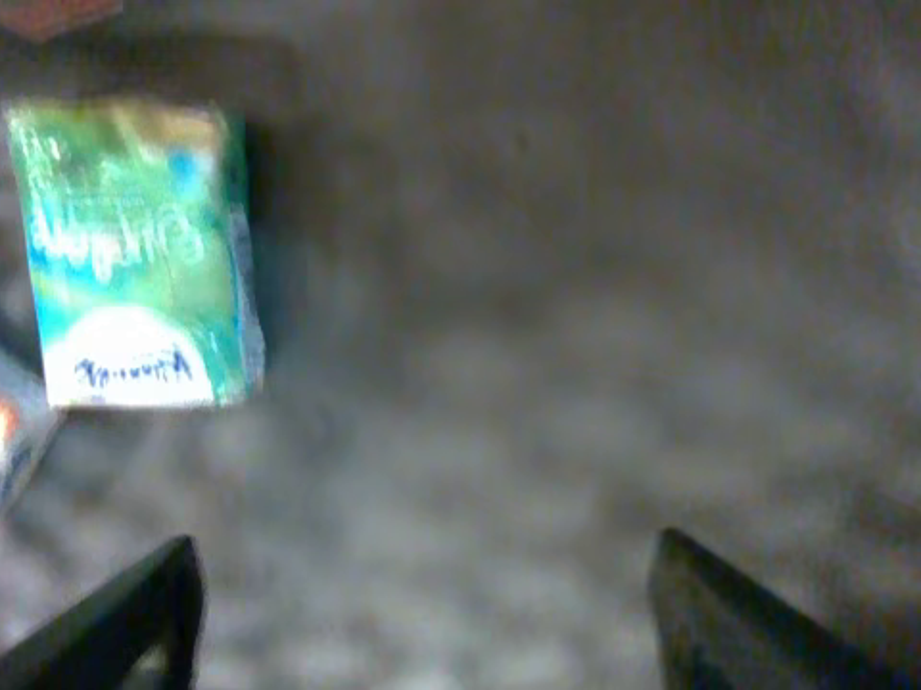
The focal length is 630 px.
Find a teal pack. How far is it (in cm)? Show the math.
Position in the image: (129, 163)
Edge pixels: (122, 100), (151, 405)
Apparent size = sqrt((151 - 122)**2 + (405 - 100)**2) = 306 px
Actual size ~ 7.1 cm
Distance = focal length * actual size / apparent size = 630 * 7.1 / 306 = 14.6 cm
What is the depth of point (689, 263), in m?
0.165
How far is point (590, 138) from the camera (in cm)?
16.2
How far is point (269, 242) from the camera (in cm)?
17.3
